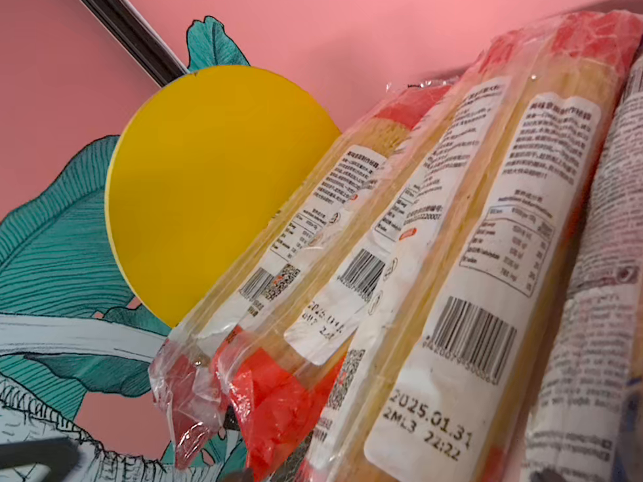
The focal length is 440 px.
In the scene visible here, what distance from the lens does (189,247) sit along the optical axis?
1.069 feet

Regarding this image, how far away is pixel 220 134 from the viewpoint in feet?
1.087

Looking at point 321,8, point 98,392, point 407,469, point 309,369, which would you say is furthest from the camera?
point 98,392

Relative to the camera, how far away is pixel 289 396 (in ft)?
0.671

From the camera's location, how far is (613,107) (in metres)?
0.180

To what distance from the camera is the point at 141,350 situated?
703 mm

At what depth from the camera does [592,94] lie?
0.179m

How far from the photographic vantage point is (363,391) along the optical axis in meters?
0.154

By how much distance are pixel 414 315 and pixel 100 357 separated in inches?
24.63

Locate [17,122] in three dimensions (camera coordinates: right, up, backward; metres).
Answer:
(-0.368, 0.137, -0.608)

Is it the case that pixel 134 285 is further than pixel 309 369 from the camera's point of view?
Yes

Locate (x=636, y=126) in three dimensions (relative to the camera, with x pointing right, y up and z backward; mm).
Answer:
(127, 43, -161)

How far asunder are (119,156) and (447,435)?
0.257 meters

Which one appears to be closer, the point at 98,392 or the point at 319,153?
the point at 319,153

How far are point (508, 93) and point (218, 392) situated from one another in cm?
21.2

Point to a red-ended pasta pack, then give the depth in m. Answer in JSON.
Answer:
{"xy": [418, 364], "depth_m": 0.147}

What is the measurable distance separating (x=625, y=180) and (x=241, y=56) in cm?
51.8

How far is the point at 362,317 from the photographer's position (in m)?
0.187
